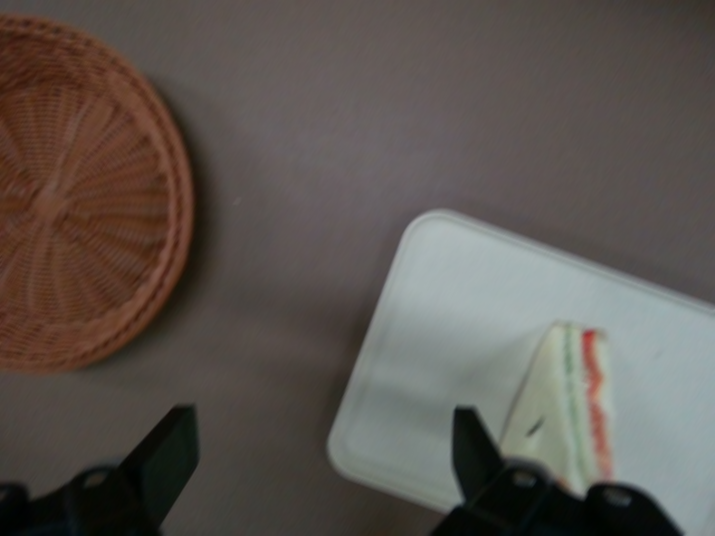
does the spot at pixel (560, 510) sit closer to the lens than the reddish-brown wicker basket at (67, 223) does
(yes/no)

yes

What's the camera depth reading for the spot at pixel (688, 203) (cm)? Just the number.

37.8

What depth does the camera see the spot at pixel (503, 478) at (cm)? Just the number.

10.4

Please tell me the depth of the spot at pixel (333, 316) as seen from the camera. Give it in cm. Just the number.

40.5

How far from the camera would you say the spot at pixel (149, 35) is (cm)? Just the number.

38.7

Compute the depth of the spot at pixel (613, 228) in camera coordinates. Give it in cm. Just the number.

38.3

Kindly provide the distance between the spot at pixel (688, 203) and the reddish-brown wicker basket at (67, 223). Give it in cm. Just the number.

55.8

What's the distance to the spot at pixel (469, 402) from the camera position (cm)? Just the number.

40.5

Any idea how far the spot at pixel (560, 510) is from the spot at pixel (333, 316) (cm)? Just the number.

31.5

